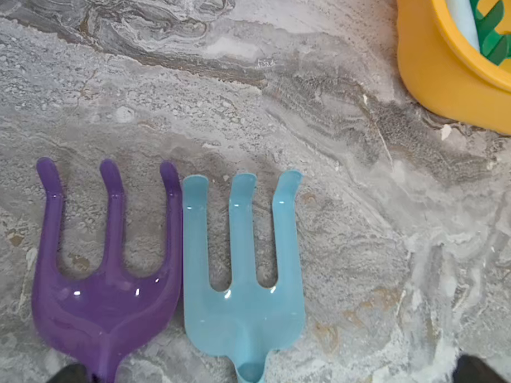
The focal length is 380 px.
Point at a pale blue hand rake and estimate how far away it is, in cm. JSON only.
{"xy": [245, 320], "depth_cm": 19.3}
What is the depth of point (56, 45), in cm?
22.7
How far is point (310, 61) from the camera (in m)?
0.26
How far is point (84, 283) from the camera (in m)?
0.18
